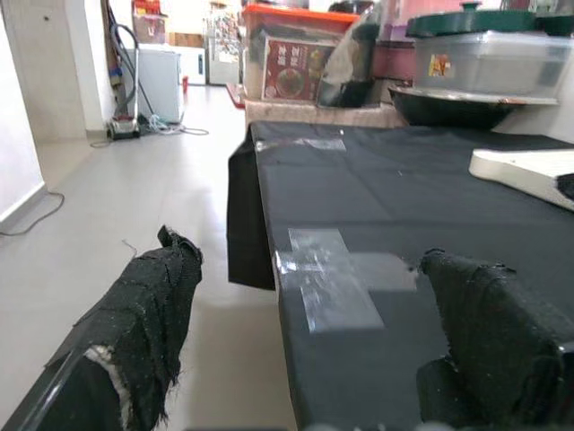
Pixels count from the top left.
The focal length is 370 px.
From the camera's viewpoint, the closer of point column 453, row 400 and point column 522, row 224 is point column 453, row 400.
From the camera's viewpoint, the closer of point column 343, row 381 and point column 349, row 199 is point column 343, row 381.
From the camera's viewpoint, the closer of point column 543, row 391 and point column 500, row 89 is point column 543, row 391.
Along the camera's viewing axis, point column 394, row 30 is 130 centimeters out.
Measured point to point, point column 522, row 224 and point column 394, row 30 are 108 centimeters apart.
